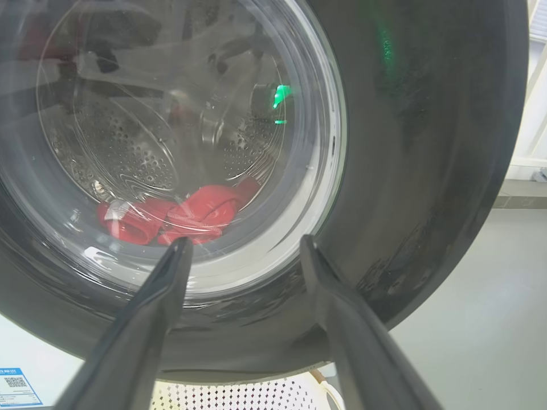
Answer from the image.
The range from the camera to the point at (x=221, y=92) is 30.5 cm.
The point at (x=21, y=87) and the point at (x=323, y=396) differ in depth, and the closer of them is the point at (x=21, y=87).
The estimated distance from the point at (x=21, y=87) to the point at (x=323, y=396) is 51.5 cm.
The estimated depth of the point at (x=49, y=368) from the camera is 36.2 cm.
Measured from the camera, the point at (x=245, y=128) is 32.2 cm away.
Seen from the camera, the point at (x=245, y=137) lies at a depth of 32.8 cm.
